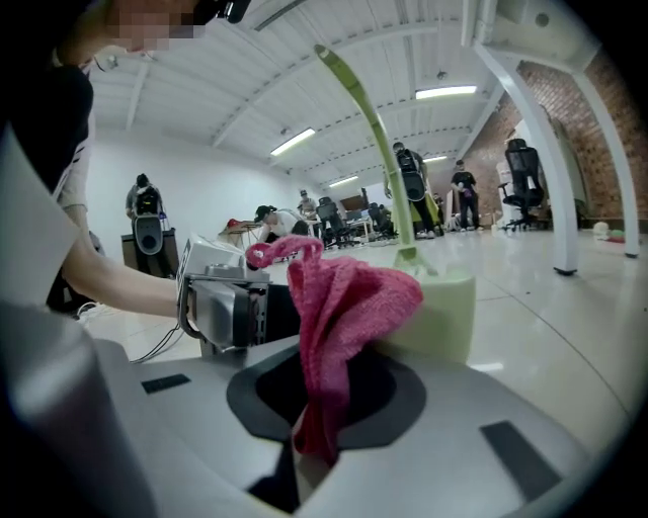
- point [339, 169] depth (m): 5.30
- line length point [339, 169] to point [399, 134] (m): 2.51
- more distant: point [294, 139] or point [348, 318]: point [294, 139]
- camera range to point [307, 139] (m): 3.25
